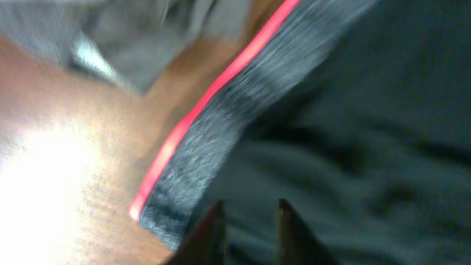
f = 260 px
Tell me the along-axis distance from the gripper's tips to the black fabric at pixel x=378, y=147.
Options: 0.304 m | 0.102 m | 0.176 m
0.102 m
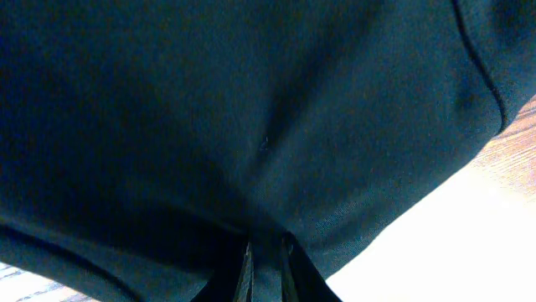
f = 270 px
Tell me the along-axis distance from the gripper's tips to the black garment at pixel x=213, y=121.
0.010 m
